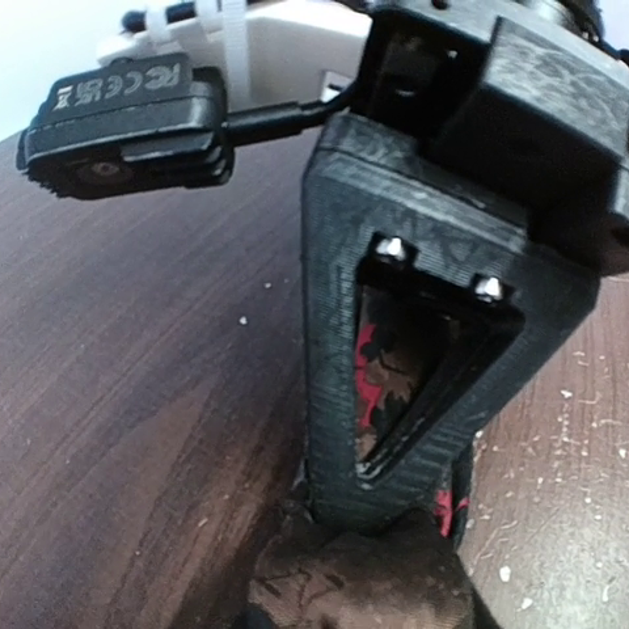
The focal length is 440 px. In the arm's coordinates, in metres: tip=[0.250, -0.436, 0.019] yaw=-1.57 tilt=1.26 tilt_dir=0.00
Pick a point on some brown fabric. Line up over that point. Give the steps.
Brown fabric: pixel (319, 579)
Going straight down, the gripper lands at: (362, 556)
Error right in the image: about -0.008 m
Error up in the image: about -0.012 m
Image right, in the arm's axes = (cos(yaw), sin(yaw)) = (cos(-1.57), sin(-1.57)) = (0.001, -1.000)
Image up, in the arm's axes = (-sin(yaw), cos(yaw)) = (1.000, 0.001)
Move = error right * image right + error up * image up = -0.008 * (0.001, -1.000) + (-0.012) * (1.000, 0.001) = (-0.012, 0.008) m
Target = tip + move = (0.250, -0.436) + (-0.012, 0.008) = (0.238, -0.428) m
Distance to move = sqrt((-0.012)^2 + 0.008^2) = 0.014 m
Lined up before the move (within 0.02 m)? 0.014 < 0.02, so yes
